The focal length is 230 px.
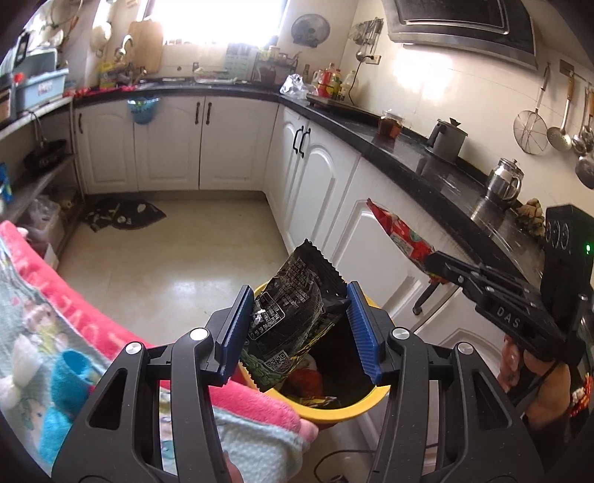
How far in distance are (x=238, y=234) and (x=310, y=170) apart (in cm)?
61.3

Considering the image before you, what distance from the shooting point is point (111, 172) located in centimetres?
102.2

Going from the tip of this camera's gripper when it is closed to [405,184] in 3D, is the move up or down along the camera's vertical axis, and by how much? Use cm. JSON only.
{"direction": "up", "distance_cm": 13.3}

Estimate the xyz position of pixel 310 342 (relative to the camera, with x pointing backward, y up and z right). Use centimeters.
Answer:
(-10.3, -5.1, 0.7)

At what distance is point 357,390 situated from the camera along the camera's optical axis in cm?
35.5

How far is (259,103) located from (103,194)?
1.151 m

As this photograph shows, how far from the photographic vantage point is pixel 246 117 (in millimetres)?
1133

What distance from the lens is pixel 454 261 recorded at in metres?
0.162

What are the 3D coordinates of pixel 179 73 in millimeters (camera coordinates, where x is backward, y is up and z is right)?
(-1197, 1198, -860)

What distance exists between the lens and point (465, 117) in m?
0.672

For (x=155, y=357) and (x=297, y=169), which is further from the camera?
(x=297, y=169)

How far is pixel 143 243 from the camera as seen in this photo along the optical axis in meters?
1.014

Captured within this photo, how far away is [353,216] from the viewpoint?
1.949 feet

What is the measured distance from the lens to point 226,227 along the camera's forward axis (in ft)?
4.195

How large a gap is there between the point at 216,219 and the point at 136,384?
134.8 cm

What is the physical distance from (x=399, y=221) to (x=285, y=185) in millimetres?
959

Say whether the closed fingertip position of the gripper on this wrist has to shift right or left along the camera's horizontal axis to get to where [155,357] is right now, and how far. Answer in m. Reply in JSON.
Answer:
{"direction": "left", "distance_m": 0.053}

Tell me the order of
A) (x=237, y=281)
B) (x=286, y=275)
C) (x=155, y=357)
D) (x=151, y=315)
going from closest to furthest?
1. (x=155, y=357)
2. (x=286, y=275)
3. (x=151, y=315)
4. (x=237, y=281)

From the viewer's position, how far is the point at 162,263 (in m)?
0.960

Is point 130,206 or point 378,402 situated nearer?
point 378,402

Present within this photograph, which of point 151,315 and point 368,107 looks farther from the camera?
point 368,107

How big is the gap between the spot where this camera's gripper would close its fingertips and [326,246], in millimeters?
614

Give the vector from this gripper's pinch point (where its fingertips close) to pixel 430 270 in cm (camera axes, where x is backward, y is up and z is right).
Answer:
(-4.8, 0.5, 12.0)

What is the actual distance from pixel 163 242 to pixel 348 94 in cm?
145.0

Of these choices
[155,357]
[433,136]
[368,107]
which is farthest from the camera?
[368,107]

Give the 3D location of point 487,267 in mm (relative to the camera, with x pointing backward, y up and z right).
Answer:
(-173, -32, 196)

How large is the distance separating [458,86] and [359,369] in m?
1.133
